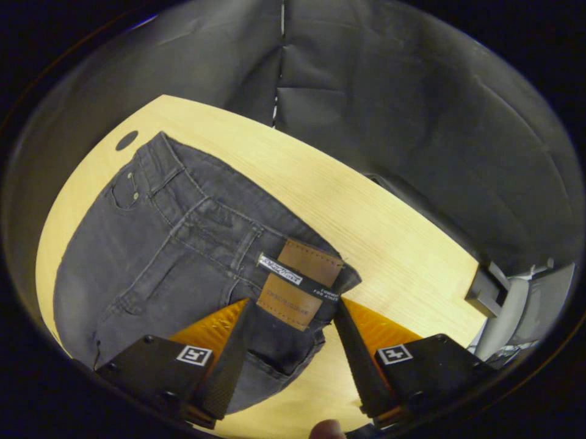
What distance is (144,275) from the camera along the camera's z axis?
0.430 feet

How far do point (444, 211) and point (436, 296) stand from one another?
3.703 ft

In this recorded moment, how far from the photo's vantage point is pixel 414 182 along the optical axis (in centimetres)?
91.9

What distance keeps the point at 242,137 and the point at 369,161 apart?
942mm

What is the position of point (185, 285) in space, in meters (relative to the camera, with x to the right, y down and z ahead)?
(-0.084, 0.058, 0.130)

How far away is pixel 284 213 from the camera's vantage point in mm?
159

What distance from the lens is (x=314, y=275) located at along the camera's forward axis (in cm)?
12.1

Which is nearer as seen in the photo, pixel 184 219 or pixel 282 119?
pixel 184 219

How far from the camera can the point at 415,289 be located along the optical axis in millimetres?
137

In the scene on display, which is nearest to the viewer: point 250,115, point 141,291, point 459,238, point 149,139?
point 141,291

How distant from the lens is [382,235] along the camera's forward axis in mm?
159

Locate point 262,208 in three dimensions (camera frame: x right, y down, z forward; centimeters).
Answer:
(-2.5, -1.0, 15.9)

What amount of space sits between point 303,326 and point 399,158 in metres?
0.994

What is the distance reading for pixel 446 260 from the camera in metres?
0.145

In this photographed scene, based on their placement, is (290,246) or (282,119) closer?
(290,246)

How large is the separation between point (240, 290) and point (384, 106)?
0.849m

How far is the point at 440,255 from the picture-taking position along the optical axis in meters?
0.148
